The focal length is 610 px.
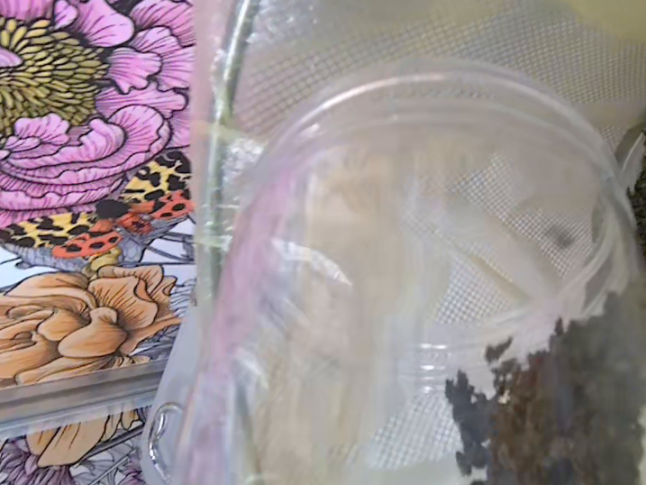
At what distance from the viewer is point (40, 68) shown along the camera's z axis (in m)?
0.404

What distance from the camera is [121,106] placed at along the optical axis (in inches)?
17.81

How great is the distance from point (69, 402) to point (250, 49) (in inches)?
26.32

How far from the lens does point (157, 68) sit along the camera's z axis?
434 mm

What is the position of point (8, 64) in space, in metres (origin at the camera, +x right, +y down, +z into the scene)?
(-0.174, -0.095, 0.395)

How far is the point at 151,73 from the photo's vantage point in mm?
436

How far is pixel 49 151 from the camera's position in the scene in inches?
18.29

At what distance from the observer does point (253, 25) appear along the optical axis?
0.213m

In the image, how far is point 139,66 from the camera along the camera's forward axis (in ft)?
1.409

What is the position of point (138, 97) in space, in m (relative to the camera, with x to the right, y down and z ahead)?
(-0.119, -0.091, 0.450)

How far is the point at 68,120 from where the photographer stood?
17.53 inches

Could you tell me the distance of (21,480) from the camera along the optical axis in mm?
734

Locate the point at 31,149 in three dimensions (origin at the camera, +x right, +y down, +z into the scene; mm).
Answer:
(-188, -58, 457)
